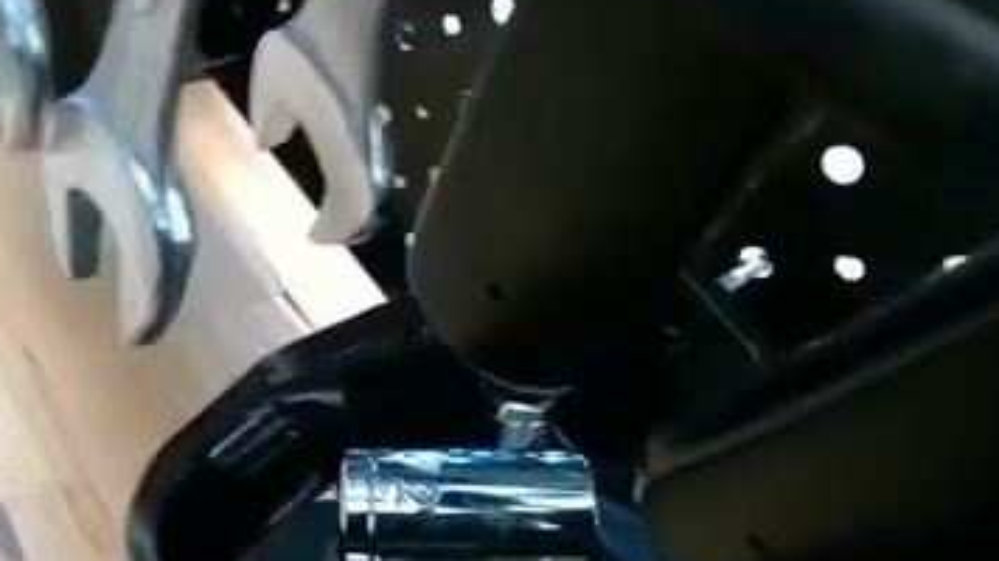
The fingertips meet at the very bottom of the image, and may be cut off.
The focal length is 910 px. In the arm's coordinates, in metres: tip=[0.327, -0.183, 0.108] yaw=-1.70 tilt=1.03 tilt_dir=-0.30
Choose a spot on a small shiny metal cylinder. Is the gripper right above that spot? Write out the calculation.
Small shiny metal cylinder: at (467, 520)
Spot straight below the gripper: (466, 540)
Gap right in the image ~ -0.004 m
Gap up in the image ~ -0.005 m, ignoring height (the point only appears above the landing spot because of the viewpoint)
Image right, in the arm's axes = (cos(yaw), sin(yaw)) = (cos(-1.70), sin(-1.70)) = (-0.129, -0.992)
Image up, in the arm's axes = (-sin(yaw), cos(yaw)) = (0.992, -0.129)
Move = gap right * image right + gap up * image up = -0.004 * (-0.129, -0.992) + (-0.005) * (0.992, -0.129) = (-0.004, 0.005) m
Goal = tip + move = (0.327, -0.183) + (-0.004, 0.005) = (0.323, -0.178) m
Distance to move = sqrt((-0.004)**2 + 0.005**2) = 0.006 m
Lined up (within 0.02 m)? 0.006 < 0.02, so yes
